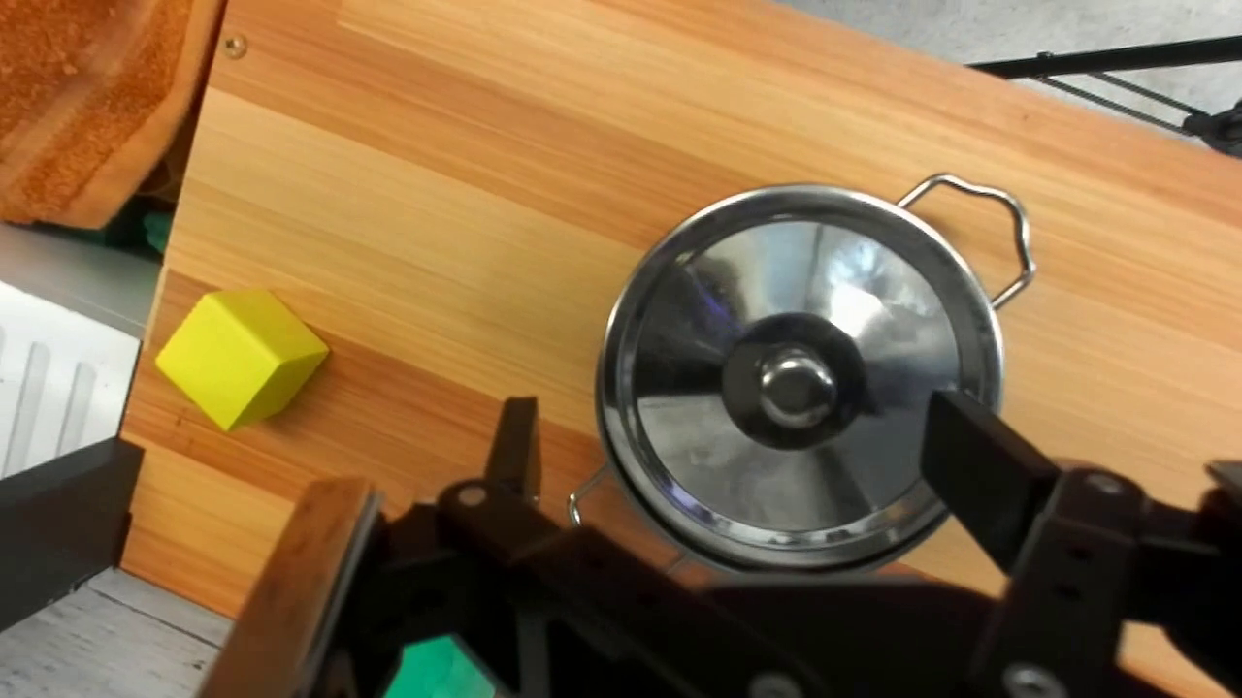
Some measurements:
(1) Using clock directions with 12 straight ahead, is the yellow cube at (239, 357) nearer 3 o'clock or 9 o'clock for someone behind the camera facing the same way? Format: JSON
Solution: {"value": "9 o'clock"}
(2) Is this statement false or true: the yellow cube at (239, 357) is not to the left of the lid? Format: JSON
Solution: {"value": "false"}
